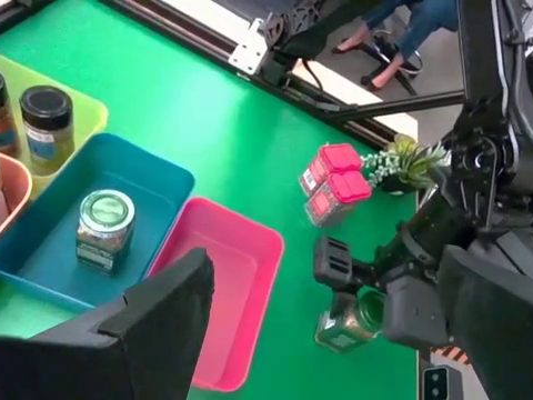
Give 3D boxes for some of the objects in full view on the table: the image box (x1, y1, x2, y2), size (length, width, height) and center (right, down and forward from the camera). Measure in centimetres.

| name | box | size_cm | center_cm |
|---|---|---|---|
| red-lidded spice jar | [300, 143, 362, 196] | [6.9, 4.5, 8.1] | [9.9, -4.3, 57.3] |

